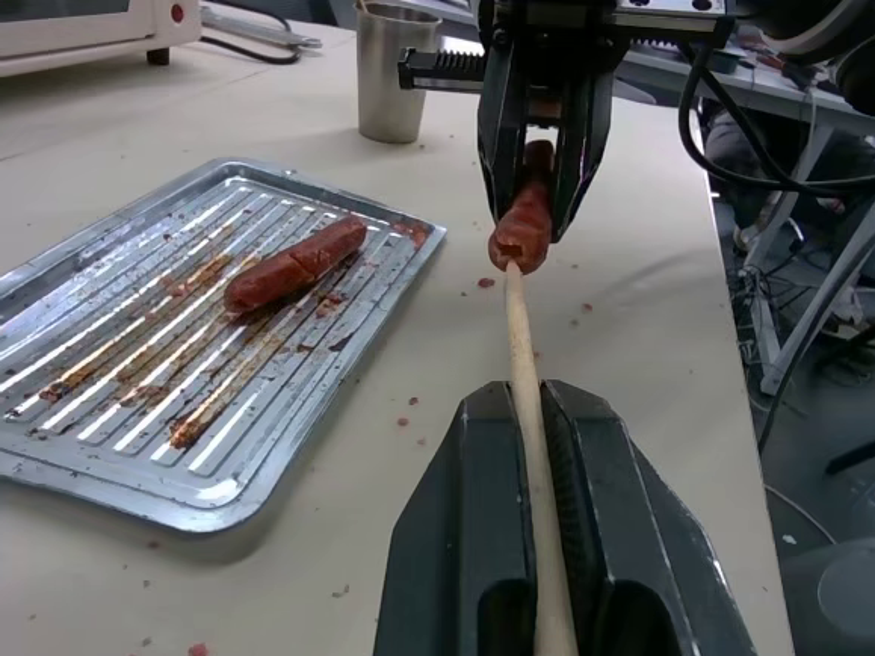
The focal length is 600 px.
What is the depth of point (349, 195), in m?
0.352
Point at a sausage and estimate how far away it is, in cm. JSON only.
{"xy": [293, 268], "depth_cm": 26.8}
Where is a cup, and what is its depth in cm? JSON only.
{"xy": [390, 112], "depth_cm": 45.8}
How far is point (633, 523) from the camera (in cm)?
6.5
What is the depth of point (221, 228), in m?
0.308
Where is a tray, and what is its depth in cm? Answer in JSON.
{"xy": [159, 407], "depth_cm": 20.6}
